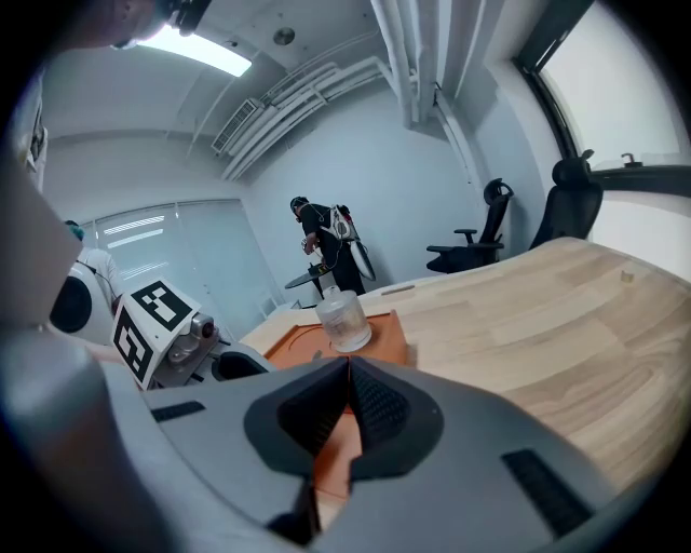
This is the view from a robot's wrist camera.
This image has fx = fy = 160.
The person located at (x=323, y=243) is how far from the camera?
1.37 m
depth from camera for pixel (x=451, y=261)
1.20 m
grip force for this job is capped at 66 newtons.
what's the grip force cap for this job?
66 newtons
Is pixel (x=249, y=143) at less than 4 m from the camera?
Yes
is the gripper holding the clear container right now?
no, the container is sitting on the orange tray beyond the fingertips.
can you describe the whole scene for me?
a grey gripper with black fingertips is in front of a light wooden table, where a clear container sits on an orange tray. to the left there's another device with black and white square markers on it. behind the table are two black office chairs and someone in dark clothes wearing a white pack, in a white room with pipes along the ceiling.
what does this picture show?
a fisheye view past a gripper's black fingertips towards a clear container on an orange tray on a wooden table, with someone in dark clothes standing in the background.
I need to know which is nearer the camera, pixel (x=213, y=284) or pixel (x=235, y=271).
Pixel (x=213, y=284)
